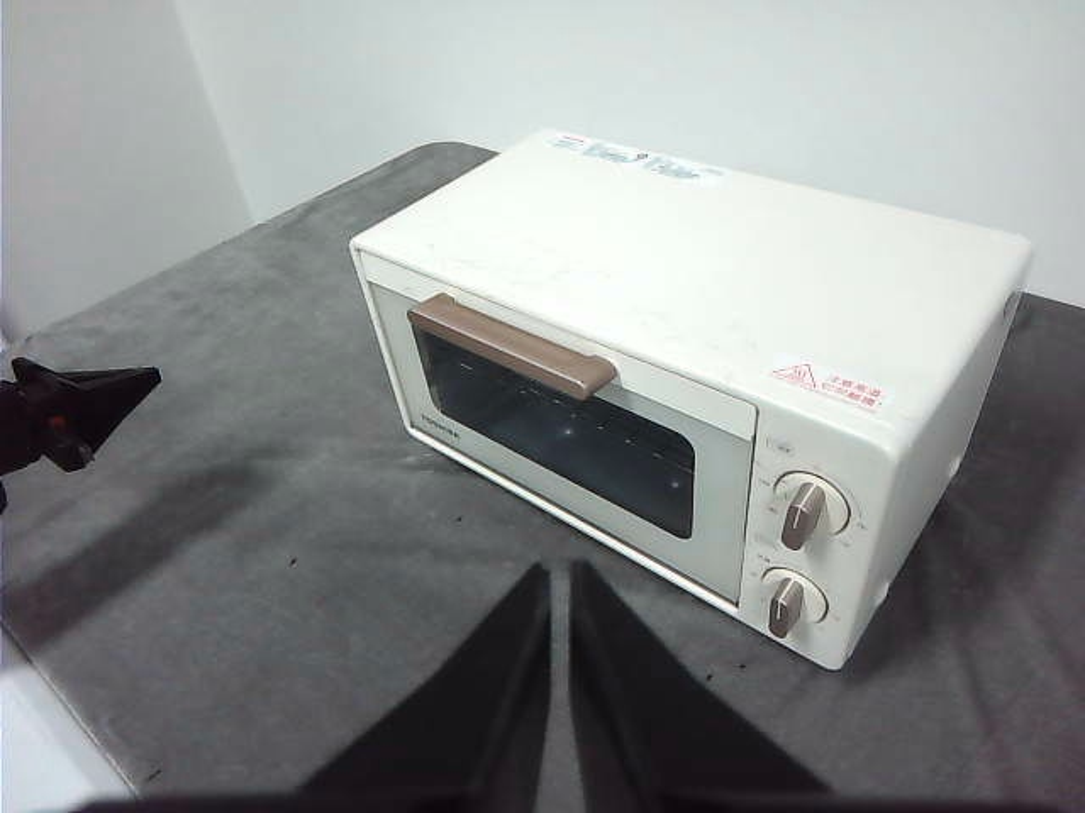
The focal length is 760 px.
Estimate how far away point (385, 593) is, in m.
0.534
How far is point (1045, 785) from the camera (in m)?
0.403
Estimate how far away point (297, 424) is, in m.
0.679
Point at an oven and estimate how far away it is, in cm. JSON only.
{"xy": [678, 339], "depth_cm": 39.0}
